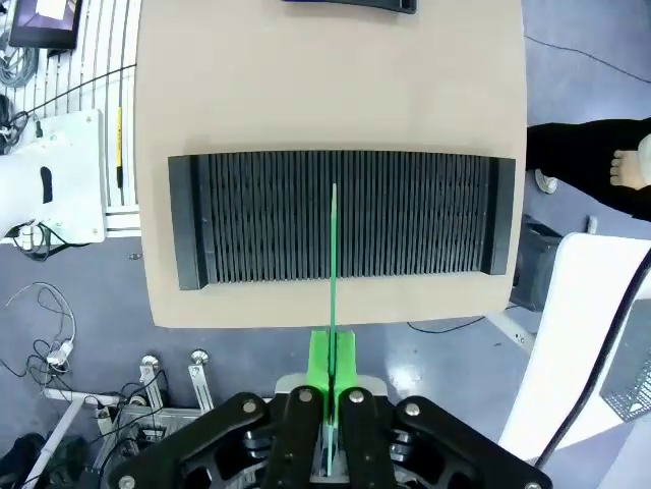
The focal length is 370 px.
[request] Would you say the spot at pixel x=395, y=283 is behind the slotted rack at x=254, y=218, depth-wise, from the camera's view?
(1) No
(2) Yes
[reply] (2)
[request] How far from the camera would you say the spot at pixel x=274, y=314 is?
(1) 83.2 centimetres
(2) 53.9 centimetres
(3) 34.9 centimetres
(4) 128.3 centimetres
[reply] (2)
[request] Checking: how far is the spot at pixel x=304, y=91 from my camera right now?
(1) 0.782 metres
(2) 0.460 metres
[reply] (2)
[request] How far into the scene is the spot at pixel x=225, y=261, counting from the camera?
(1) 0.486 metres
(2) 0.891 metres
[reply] (1)
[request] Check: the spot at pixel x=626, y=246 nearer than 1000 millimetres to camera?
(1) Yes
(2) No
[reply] (1)
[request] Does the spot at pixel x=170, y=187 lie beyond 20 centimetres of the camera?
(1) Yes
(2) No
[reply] (1)
